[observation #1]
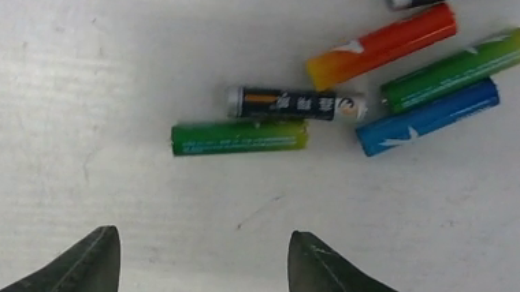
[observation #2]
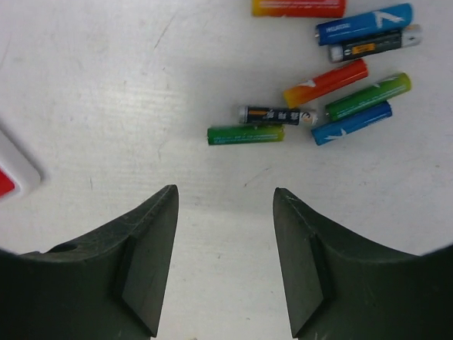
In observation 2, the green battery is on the right.
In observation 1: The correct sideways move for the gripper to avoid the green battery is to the left.
